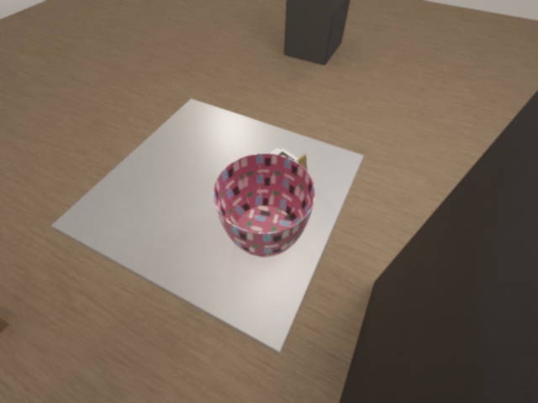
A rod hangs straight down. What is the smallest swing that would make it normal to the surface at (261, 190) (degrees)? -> about 75 deg
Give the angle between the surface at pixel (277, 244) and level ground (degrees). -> about 85 deg
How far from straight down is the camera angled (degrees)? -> about 36 deg
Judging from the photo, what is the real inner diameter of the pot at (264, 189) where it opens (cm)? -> about 22.7 centimeters
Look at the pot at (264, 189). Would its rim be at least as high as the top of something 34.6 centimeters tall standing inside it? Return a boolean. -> false
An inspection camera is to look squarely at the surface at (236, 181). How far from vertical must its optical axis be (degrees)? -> about 84 deg
